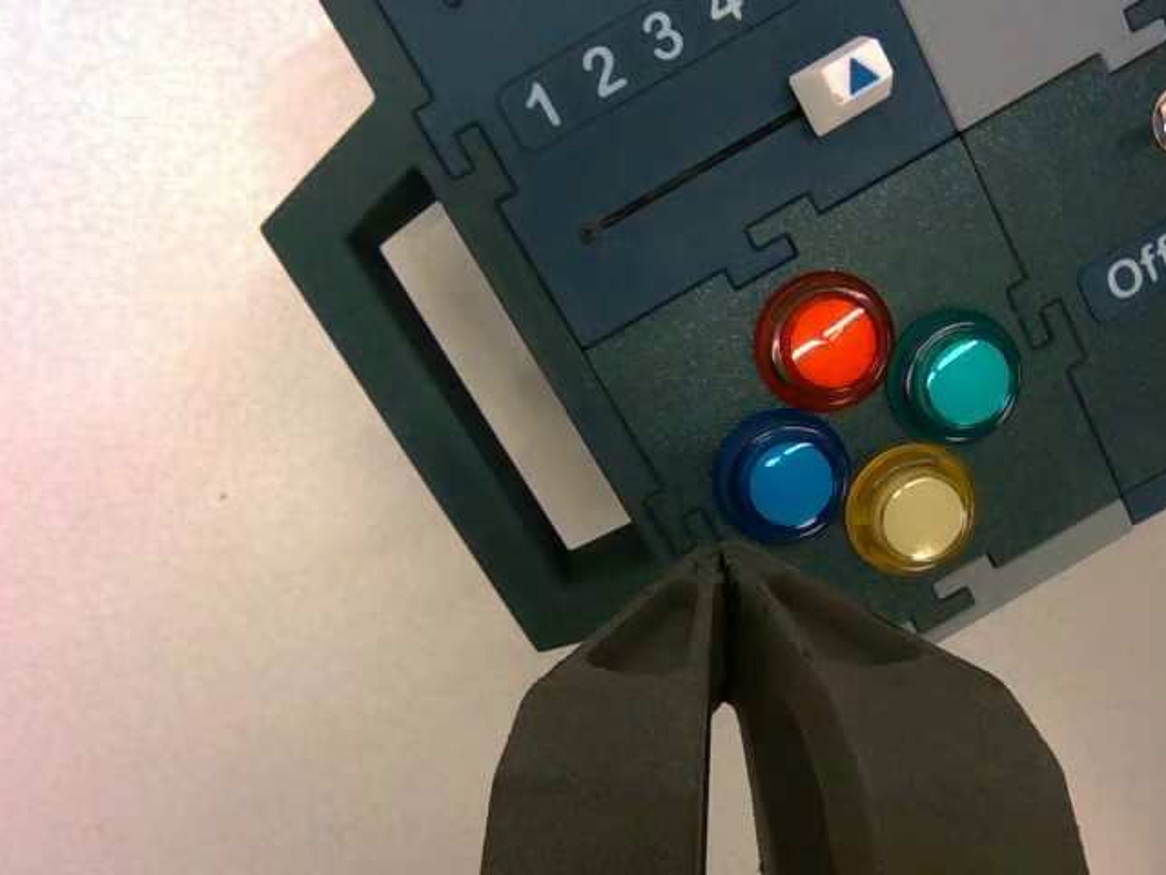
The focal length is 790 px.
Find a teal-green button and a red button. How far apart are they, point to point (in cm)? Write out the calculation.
Teal-green button: at (966, 374), depth ≈ 18.2 cm
Red button: at (826, 327), depth ≈ 17.8 cm
Difference in the image plane ≈ 3.5 cm
Depth difference = 18.2 − 17.8 = 0.4 cm
Total distance = √(difference in the image plane² + depth difference²) = √(3.5² + 0.4²) = 3.5 cm
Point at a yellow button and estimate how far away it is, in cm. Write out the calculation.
Pixel: (911, 493)
Edge pixels: (910, 445), (910, 573)
Size in the image = 573 − 445 = 128 px
Physical size ≈ 3.1 cm
Depth = focal length × physical size / size in the image = 790 × 3.1 / 128 = 19.1 cm
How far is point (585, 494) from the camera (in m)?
0.28
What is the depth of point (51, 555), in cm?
26.9
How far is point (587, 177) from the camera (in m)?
0.18
